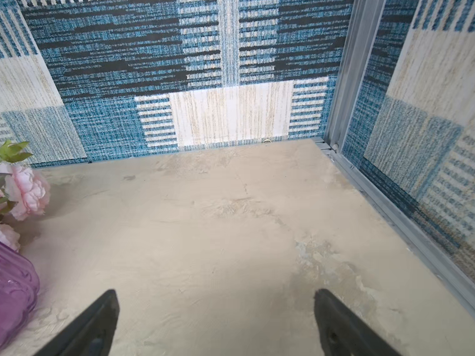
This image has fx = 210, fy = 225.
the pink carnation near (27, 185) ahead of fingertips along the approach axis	19.1 cm
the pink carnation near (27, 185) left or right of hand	left
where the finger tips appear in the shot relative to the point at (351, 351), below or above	above
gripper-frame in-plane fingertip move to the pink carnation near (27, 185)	26.0 cm to the left, 4.1 cm down
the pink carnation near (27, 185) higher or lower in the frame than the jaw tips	higher
